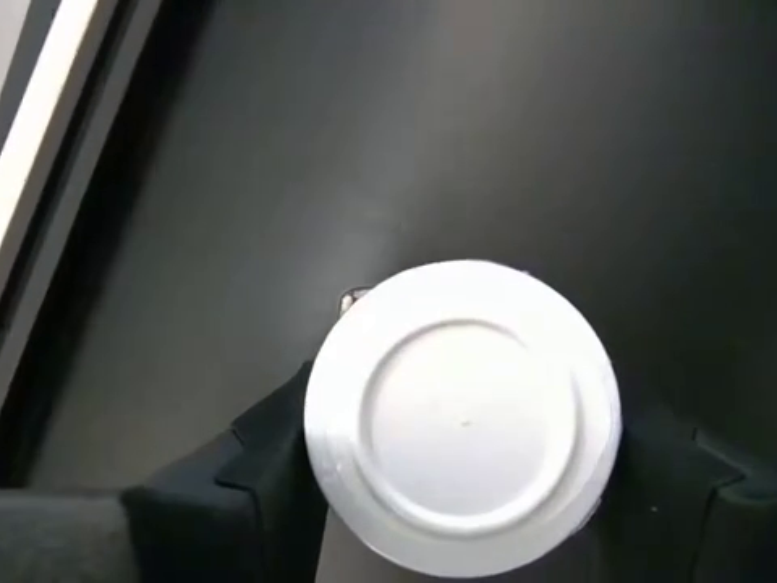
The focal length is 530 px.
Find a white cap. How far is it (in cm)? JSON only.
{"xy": [465, 420], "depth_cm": 6.9}
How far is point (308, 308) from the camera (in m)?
0.183
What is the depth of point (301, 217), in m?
0.185
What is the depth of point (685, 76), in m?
0.185
